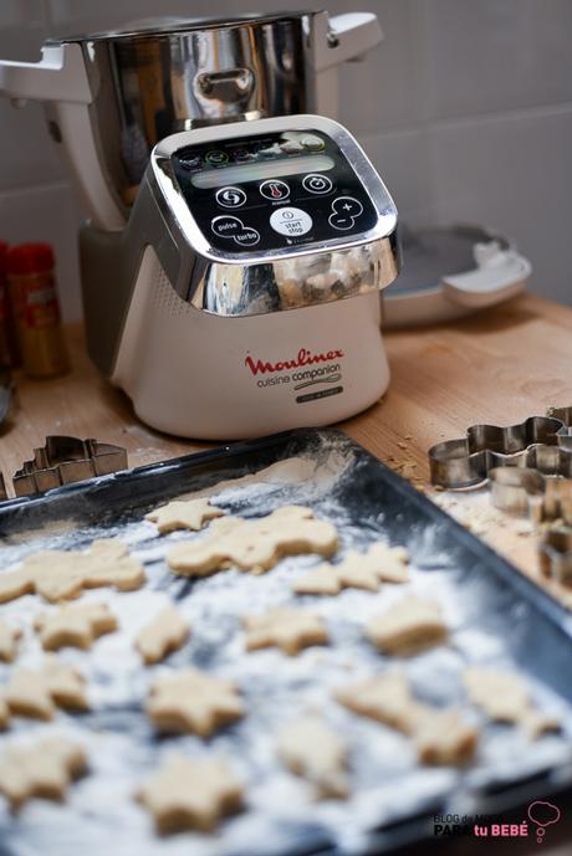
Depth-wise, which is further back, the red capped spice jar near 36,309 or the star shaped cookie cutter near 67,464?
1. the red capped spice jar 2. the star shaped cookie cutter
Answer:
1
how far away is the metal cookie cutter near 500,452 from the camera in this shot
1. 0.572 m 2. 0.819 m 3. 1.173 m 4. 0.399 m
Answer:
3
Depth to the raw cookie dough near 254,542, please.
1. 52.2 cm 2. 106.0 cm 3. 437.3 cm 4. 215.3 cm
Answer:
2
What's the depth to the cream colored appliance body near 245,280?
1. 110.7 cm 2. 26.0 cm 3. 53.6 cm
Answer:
1
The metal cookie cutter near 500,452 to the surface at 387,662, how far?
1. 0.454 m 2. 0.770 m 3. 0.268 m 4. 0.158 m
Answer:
3
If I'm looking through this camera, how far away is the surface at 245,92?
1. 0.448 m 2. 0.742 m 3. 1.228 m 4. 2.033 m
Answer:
3
